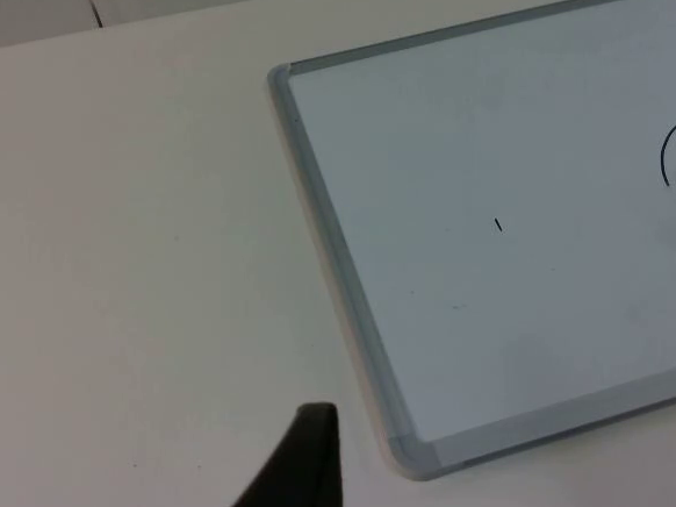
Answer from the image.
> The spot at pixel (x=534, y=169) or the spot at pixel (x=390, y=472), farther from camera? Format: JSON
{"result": "spot at pixel (x=534, y=169)"}
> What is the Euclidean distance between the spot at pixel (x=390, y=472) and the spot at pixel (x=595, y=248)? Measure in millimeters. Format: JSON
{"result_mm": 210}
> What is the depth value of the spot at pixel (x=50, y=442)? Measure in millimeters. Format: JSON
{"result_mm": 423}
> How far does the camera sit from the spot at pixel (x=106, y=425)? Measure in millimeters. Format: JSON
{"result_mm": 428}
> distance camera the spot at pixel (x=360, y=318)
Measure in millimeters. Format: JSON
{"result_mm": 461}
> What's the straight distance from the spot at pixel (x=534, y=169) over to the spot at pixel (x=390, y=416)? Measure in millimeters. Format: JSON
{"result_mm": 230}
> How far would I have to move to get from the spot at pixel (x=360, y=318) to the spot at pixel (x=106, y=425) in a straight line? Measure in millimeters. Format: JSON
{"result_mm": 166}
